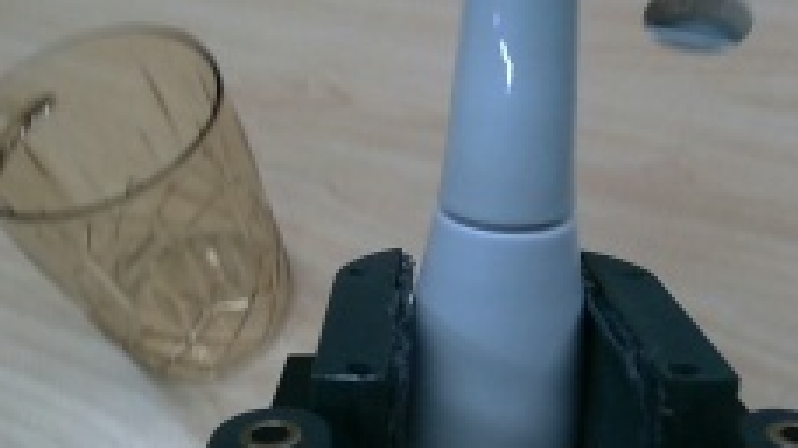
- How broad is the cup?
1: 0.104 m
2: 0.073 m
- 2
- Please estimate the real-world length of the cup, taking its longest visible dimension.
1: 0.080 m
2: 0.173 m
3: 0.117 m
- 3
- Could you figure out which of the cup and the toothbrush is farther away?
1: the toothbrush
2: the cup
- 2
